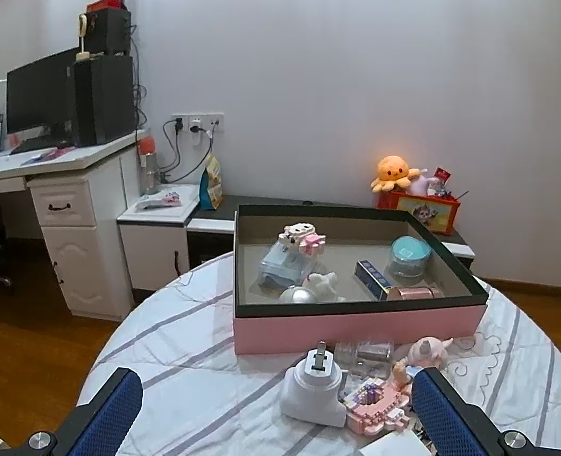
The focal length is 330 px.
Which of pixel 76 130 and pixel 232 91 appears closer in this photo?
pixel 76 130

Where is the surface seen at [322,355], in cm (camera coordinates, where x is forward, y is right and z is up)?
(22.8, 3.2, -9.4)

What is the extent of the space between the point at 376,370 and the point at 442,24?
58.95 inches

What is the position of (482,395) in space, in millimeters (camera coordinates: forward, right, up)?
(245, 202, -156)

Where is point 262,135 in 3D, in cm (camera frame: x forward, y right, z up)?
(141.3, -7.8, 41.4)

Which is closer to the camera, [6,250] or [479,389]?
[479,389]

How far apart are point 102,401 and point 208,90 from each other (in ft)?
4.754

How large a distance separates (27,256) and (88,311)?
91.4cm

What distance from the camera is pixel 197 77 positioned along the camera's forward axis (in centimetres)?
131.0

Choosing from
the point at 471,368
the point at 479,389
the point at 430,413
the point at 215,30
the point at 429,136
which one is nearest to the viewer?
the point at 430,413

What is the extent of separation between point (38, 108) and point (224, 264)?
148.3 centimetres

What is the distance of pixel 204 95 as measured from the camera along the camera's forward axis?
52.96 inches

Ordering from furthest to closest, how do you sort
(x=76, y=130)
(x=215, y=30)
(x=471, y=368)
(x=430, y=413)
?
(x=215, y=30) > (x=76, y=130) > (x=471, y=368) > (x=430, y=413)

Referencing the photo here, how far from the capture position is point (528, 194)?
1398 mm

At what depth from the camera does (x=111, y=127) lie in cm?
116.2

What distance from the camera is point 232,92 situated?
133.8cm

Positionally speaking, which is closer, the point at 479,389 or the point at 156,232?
the point at 479,389

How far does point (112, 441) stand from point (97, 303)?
1.379 m

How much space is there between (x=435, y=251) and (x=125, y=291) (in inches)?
49.97

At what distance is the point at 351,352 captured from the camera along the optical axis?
284 mm

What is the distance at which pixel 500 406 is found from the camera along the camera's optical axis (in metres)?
0.230

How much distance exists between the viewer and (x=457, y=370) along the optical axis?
0.910ft

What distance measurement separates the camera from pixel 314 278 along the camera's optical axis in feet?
1.076
